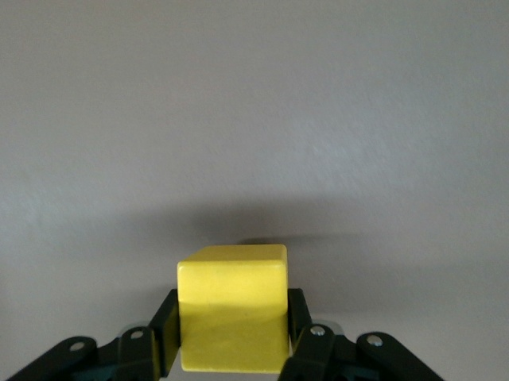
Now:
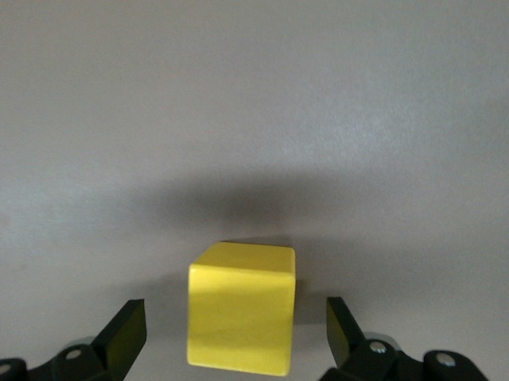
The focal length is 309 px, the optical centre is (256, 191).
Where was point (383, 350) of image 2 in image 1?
on the gripper
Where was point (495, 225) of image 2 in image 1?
[485, 199]
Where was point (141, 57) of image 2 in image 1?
[161, 30]
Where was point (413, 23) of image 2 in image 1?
[413, 11]
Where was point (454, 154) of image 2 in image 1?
[447, 131]
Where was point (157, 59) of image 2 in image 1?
[177, 32]
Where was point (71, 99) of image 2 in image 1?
[92, 65]
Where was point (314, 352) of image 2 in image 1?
hidden
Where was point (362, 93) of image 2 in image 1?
[364, 71]
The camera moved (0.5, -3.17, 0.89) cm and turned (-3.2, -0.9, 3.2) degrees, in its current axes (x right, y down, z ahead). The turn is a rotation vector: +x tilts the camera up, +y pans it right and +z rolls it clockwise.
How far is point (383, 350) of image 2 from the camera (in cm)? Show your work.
In image 1: it moves with the camera, so can't triangulate
Depth ≈ 10.1 cm
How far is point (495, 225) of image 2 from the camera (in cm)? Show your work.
In image 1: (485, 199)
Lens distortion: small
With the camera's turn undone = (485, 199) rotated by (3.2, 0.9, -3.2) degrees = (493, 169)
Parallax in y = 169 - 225 = -56 px
Pixels from centre = 169 - 191 = -22 px
Depth = (focal length · move down - pixels from centre · move ahead) / parallax = (309 · (-3.17) - (-22) · 0.89) / (-56) = (-979.53 - (-19.58)) / (-56) = -959.95 / (-56) = 17.1 cm
